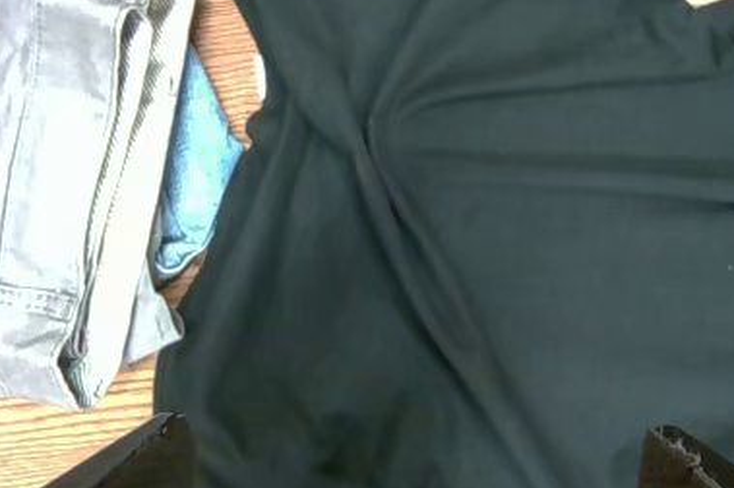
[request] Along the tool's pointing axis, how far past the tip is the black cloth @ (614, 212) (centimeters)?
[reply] 25.9 cm
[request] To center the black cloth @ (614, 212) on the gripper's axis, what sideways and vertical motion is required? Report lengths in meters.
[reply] Right 0.112 m, down 0.080 m
